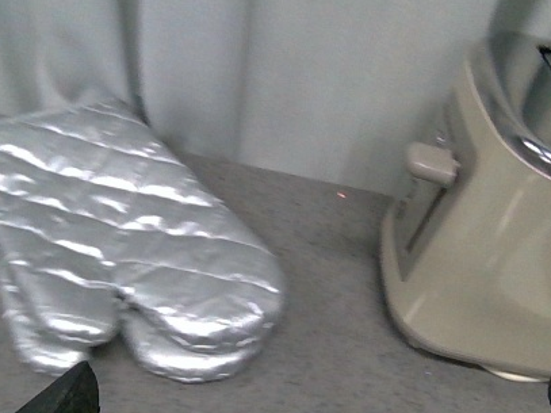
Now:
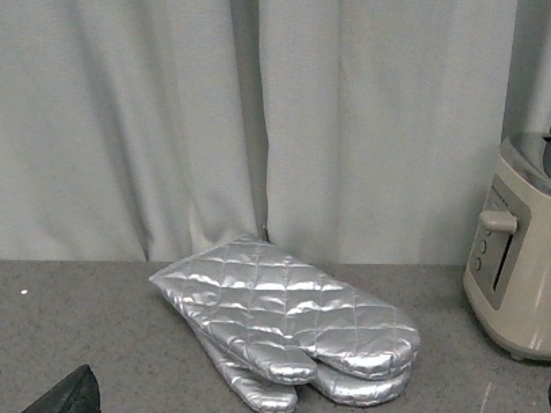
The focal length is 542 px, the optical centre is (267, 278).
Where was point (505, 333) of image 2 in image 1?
[405, 313]
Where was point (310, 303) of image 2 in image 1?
[156, 220]
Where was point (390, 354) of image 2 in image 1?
[226, 323]
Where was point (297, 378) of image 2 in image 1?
[76, 338]
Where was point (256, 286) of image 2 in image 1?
[94, 178]
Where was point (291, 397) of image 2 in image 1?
[76, 355]
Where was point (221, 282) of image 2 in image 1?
[47, 163]
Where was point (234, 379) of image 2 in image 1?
[8, 313]
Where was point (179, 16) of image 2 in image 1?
out of view
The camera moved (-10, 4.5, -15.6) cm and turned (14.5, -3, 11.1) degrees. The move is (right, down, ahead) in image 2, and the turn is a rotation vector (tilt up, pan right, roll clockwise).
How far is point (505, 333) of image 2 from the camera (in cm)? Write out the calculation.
Same point in image 1: (405, 313)
Lens distortion: small
With the camera's turn undone = (405, 313) rotated by (-14.5, 3, -11.1) degrees = (461, 424)
Disparity in y = 424 - 333 = 91 px
Pixels from centre = 424 - 278 = 146 px
Depth = (focal length * move down - pixels from centre * move ahead) / disparity = (542 * 4.5 - 146 * (-15.6)) / 91 = (2439 - (-2277.6)) / 91 = 4716.6 / 91 = 51.8 cm
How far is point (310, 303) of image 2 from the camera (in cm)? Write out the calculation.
Same point in image 1: (156, 220)
Lens distortion: small
With the camera's turn undone = (156, 220) rotated by (-14.5, 3, -11.1) degrees = (189, 377)
Disparity in x = 189 - 310 = -121 px
Pixels from centre = 189 - 267 = -78 px
Depth = (focal length * move right - pixels from centre * move ahead) / disparity = (542 * (-10) - (-78) * (-15.6)) / (-121) = (-5420 - 1216.8) / (-121) = -6636.8 / (-121) = 54.8 cm
